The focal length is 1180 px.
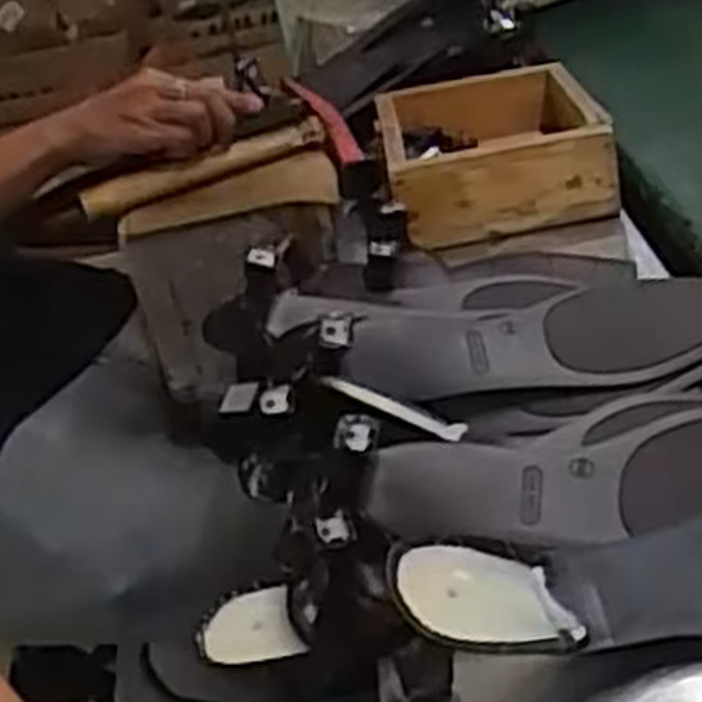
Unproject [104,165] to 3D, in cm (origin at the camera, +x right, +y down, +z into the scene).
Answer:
(-18.3, -14.0, 90.8)

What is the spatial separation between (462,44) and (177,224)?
0.357 metres

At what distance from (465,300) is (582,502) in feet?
0.618

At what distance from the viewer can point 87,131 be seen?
902 mm

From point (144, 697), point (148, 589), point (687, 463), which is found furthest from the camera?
point (144, 697)

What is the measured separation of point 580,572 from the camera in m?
0.437

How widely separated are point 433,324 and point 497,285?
7.8 centimetres

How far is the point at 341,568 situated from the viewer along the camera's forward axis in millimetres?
464

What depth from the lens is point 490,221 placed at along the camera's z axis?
0.786 meters

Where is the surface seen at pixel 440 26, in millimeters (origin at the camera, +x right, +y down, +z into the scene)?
(83, -302, 1088)

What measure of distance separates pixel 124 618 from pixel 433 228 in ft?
1.170

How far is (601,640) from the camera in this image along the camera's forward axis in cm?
41.4

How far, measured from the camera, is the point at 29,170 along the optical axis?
91.7cm

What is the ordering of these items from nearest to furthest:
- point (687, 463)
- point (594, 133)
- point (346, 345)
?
1. point (687, 463)
2. point (346, 345)
3. point (594, 133)

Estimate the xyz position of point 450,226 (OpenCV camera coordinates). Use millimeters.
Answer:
(67, -83, 787)

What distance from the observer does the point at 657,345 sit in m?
0.560

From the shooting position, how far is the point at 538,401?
54.7 cm

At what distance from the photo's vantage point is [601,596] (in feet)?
1.400

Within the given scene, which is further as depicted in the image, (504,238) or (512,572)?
(504,238)

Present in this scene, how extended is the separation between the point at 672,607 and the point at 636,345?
0.554 ft

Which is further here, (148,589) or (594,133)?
(148,589)

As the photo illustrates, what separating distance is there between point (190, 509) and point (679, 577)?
18.42 inches

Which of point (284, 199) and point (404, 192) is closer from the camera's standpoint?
point (404, 192)
